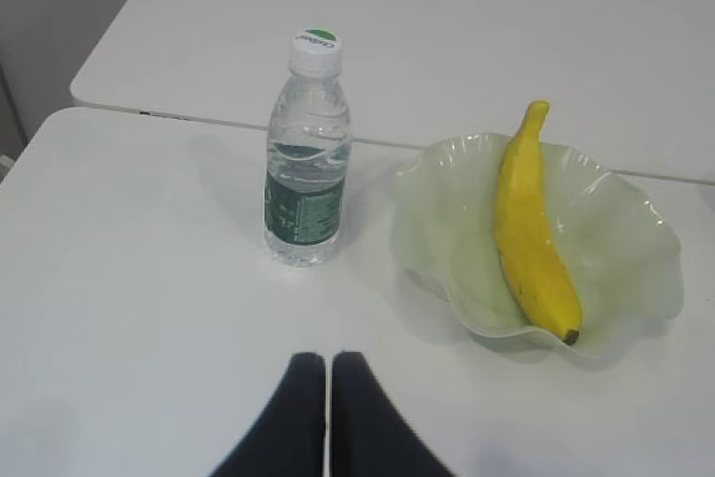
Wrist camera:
The z-distance from the camera to the banana is 434 millimeters.
The distance from the camera to the bottle is 392 millimeters.
The real-world width of the bottle is close to 54 millimeters.
